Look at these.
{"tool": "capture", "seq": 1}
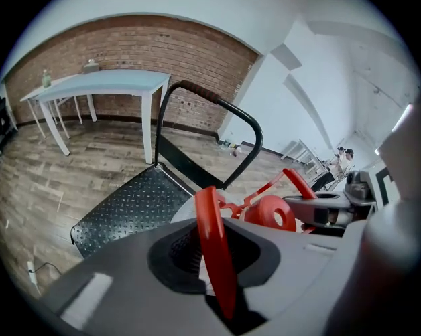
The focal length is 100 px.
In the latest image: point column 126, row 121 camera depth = 1.128 metres
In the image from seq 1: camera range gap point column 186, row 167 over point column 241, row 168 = 0.139 metres
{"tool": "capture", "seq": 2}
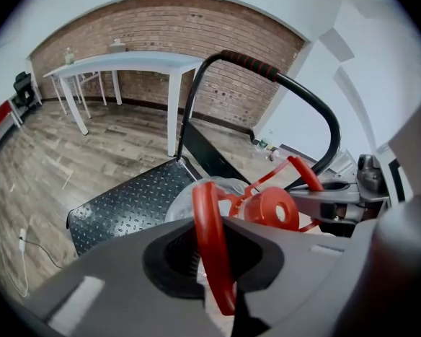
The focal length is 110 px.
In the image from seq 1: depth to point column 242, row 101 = 1.119 metres
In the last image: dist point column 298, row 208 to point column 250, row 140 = 1.486 metres
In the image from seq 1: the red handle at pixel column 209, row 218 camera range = 0.078 metres
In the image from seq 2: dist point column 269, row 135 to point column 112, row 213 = 1.586 metres
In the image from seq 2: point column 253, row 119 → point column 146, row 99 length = 1.465 metres
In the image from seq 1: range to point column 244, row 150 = 1.847 metres
